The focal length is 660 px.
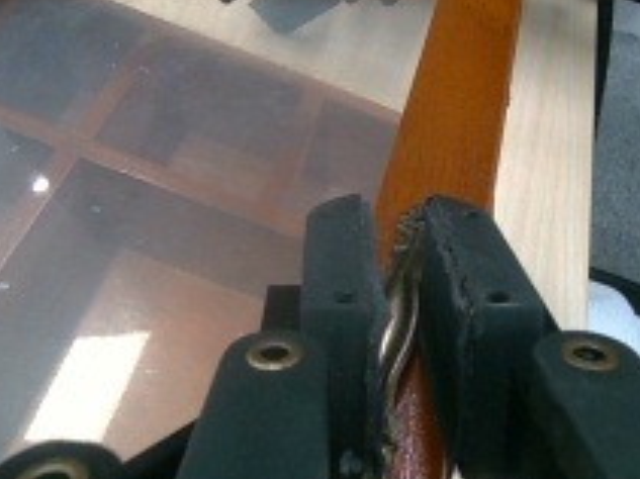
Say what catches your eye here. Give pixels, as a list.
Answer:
- little metal latch (392, 301)

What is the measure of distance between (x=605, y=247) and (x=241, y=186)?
4.265 feet

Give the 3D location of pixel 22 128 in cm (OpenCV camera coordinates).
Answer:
(-9.4, -3.5, 20.8)

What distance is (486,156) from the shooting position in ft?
0.52

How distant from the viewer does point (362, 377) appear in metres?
0.08

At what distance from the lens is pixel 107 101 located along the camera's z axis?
0.691 feet

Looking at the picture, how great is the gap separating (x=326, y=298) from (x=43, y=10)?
216mm

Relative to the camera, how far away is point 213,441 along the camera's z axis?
0.203 feet

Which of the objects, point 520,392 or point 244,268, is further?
point 244,268

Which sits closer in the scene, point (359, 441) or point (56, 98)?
point (359, 441)

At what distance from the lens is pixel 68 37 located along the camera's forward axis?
0.23 meters

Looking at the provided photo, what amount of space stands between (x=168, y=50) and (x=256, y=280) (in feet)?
0.33

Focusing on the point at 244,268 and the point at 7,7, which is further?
the point at 7,7

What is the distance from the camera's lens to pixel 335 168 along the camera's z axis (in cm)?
18.2

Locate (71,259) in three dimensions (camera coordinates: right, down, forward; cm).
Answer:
(-6.6, 0.5, 17.6)

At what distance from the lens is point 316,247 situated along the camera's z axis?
0.305 feet

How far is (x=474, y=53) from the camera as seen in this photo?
186 mm

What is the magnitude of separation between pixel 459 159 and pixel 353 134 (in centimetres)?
3.8
